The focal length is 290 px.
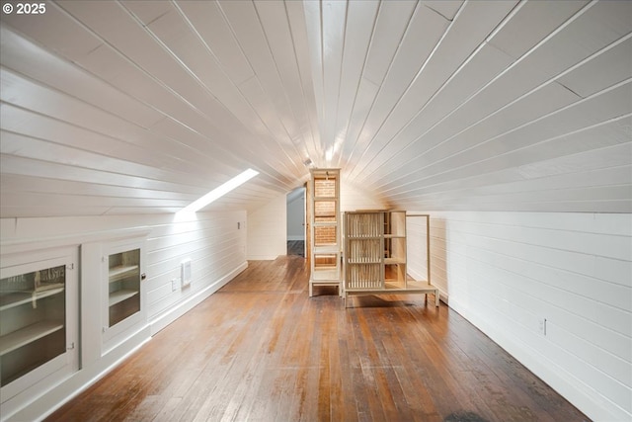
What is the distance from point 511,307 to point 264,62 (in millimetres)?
2687

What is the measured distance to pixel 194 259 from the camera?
12.2 ft

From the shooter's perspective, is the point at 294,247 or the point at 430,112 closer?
the point at 430,112

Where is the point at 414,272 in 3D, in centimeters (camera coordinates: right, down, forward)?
(175, 109, 510)

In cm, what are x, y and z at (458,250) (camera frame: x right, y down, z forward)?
(171, 47, 342)

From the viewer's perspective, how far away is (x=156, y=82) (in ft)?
3.58

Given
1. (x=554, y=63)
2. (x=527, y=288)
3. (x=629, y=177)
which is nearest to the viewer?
(x=554, y=63)

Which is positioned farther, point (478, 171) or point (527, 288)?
point (527, 288)

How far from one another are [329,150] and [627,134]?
254 centimetres

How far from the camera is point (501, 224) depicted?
254 centimetres

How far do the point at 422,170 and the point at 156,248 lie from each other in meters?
2.70

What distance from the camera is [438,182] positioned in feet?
8.35

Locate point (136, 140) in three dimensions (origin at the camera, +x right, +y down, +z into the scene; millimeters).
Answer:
(-912, -357, 1452)

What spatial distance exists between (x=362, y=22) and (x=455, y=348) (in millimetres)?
2654

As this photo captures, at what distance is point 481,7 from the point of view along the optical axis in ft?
2.43

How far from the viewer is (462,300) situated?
3.33m

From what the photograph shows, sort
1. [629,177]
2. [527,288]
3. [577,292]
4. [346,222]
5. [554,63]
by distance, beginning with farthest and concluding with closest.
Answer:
[346,222] → [527,288] → [577,292] → [629,177] → [554,63]

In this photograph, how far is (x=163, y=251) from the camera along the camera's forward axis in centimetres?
305

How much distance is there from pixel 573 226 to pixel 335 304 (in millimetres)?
2626

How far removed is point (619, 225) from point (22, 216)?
3.27 meters

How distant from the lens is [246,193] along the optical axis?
4.38 metres

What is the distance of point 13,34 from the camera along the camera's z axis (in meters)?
0.70

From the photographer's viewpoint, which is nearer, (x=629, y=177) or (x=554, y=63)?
(x=554, y=63)
